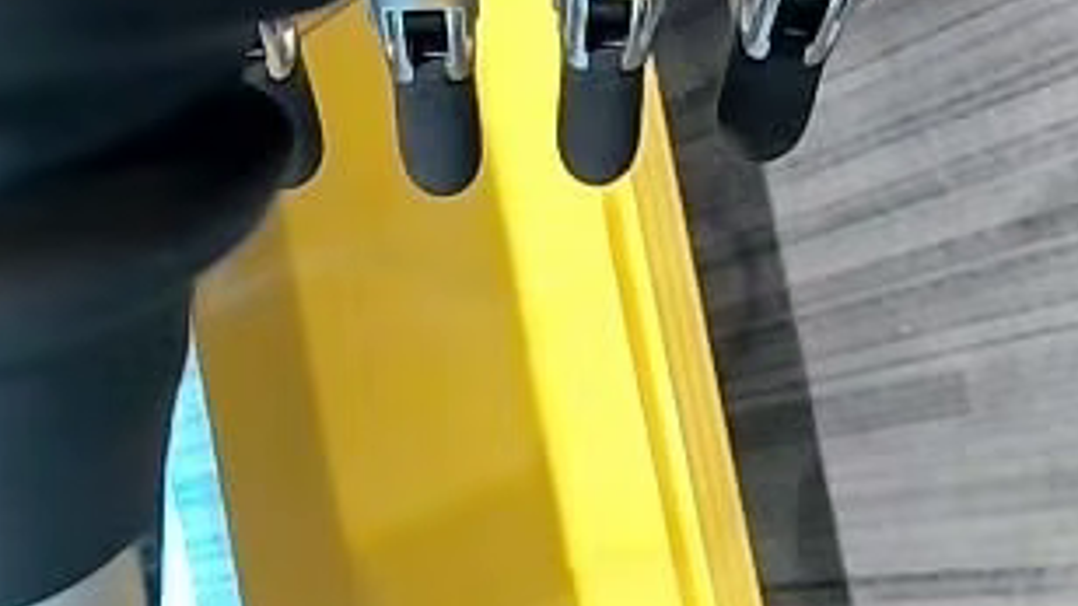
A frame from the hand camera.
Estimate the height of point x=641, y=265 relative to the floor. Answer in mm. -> Its height is 190 millimeters.
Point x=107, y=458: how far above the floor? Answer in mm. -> Its height is 595 millimeters.
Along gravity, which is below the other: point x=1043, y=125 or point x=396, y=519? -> Point x=1043, y=125 is lower.
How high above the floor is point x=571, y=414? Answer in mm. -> It's 191 millimeters up.
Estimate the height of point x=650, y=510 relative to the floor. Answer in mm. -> Its height is 195 millimeters.
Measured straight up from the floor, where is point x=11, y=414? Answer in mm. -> Its height is 601 millimeters.
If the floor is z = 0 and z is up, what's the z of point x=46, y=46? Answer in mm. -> Its height is 603 millimeters.
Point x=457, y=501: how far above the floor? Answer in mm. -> Its height is 184 millimeters.
